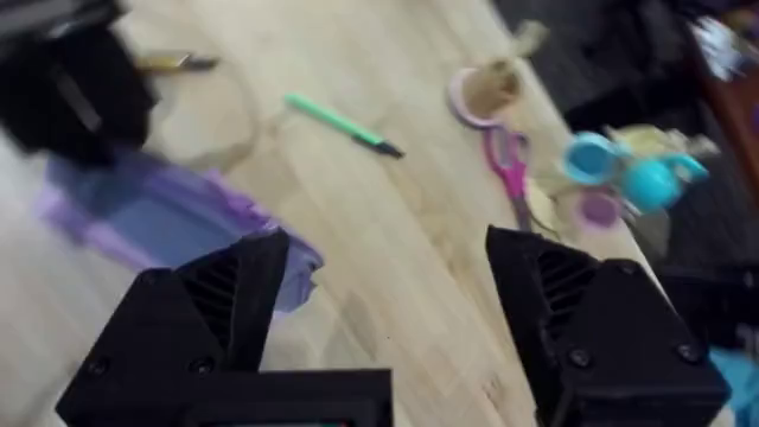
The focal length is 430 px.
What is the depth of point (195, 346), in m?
0.11
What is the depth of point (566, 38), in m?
2.14
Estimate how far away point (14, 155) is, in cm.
34.7
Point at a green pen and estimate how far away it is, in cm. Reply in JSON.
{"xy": [364, 136], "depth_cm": 48.7}
